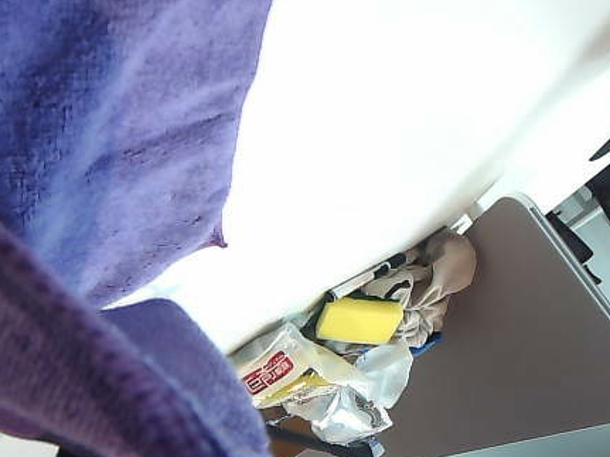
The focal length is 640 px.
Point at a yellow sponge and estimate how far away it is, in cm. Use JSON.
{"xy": [350, 320], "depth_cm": 86.2}
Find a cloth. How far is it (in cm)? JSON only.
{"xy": [61, 58], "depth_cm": 17.4}
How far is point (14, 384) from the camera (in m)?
0.172
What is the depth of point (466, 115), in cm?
48.1
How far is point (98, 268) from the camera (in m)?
0.314
